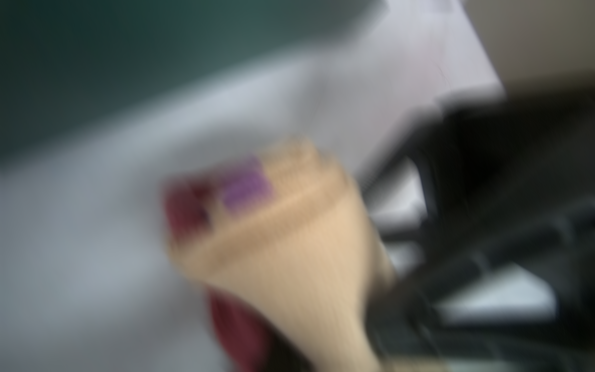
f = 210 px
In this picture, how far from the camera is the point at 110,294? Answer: Approx. 72 millimeters.
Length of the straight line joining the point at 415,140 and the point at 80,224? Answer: Approx. 136 millimeters.
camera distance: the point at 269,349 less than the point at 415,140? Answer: Yes.
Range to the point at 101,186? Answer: Approx. 77 millimeters.
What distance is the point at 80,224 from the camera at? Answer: Approx. 72 millimeters.
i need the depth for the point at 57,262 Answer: Approx. 67 millimeters.
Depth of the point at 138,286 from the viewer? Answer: Approx. 75 millimeters.
